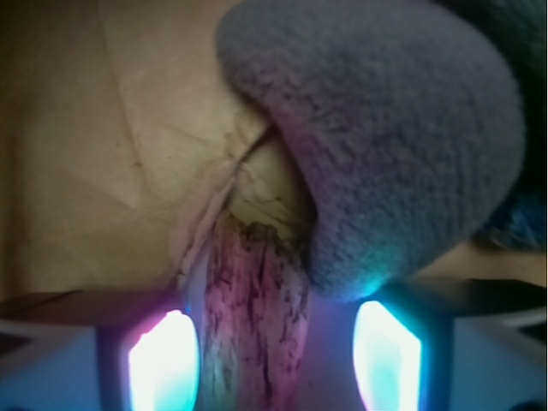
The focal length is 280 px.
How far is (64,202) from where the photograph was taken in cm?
6.1

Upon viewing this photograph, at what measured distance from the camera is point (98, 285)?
0.205ft

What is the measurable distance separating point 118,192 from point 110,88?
0.073ft

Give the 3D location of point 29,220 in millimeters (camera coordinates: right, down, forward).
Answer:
(-53, 2, 61)

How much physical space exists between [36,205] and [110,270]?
0.89 inches

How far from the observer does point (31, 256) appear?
62mm

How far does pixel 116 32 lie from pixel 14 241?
5.4cm

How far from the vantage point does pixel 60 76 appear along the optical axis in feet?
0.192

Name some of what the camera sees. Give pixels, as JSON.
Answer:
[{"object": "grey plush toy", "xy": [384, 146]}, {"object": "wood chip", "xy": [257, 300]}]

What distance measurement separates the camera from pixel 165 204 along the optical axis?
0.197 ft

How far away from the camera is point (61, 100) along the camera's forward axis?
0.059m

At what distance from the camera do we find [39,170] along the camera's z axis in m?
0.060

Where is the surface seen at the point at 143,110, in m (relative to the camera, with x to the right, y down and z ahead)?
(-0.025, -0.021, 0.058)

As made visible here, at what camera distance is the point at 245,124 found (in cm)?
5.9
